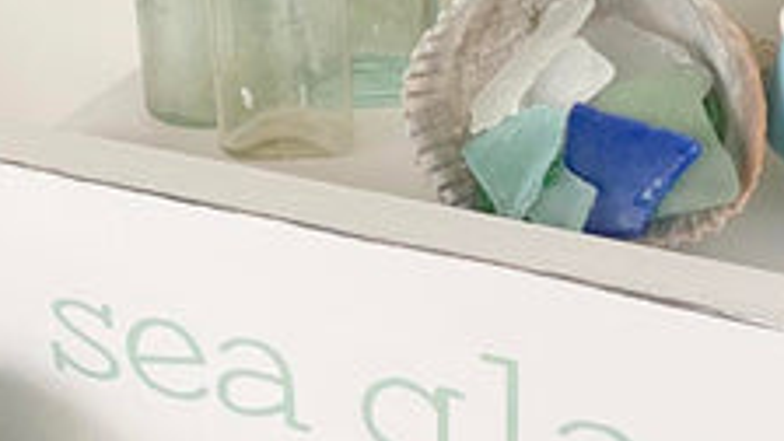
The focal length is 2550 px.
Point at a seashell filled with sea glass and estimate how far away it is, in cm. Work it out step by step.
Pixel: (589, 96)
Edge pixels: (411, 68), (764, 124)
Size in pixels = √((764 − 411)² + (124 − 68)²) = 357 px
Real size ≈ 9.7 cm
Depth = focal length × real size ÷ size in pixels = 2550 × 9.7 ÷ 357 = 69.3 cm
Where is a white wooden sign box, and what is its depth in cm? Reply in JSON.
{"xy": [523, 386], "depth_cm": 65.4}
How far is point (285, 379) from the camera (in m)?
0.687
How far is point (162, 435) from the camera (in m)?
0.715
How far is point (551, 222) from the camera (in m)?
0.670
